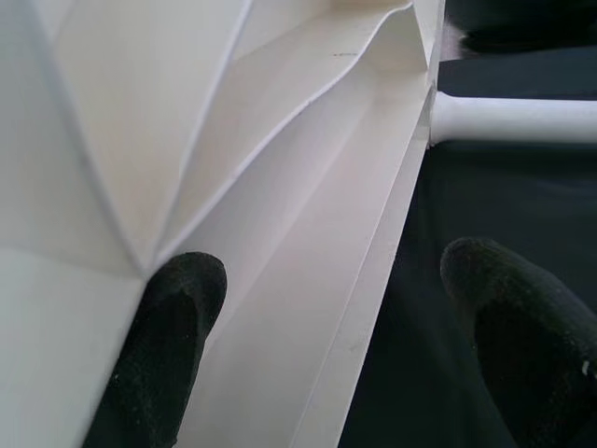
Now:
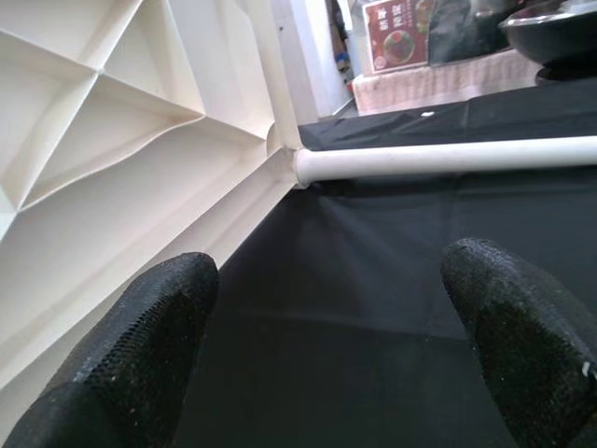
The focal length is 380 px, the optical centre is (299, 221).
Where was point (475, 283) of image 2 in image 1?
on the gripper
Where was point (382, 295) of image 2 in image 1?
hidden
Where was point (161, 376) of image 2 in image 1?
on the gripper
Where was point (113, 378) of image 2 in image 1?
on the gripper
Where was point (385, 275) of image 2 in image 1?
hidden
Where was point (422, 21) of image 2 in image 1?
out of view
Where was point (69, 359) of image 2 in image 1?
on the gripper
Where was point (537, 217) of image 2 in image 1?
out of view
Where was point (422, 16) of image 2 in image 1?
out of view
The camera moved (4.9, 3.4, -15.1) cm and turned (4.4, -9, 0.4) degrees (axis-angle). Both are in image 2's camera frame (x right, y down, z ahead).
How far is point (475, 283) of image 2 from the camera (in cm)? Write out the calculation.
Match in image 1: it moves with the camera, so can't triangulate
Depth ~ 8.5 cm
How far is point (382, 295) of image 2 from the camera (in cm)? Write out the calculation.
Match in image 1: hidden, so can't triangulate
Depth ~ 28.7 cm
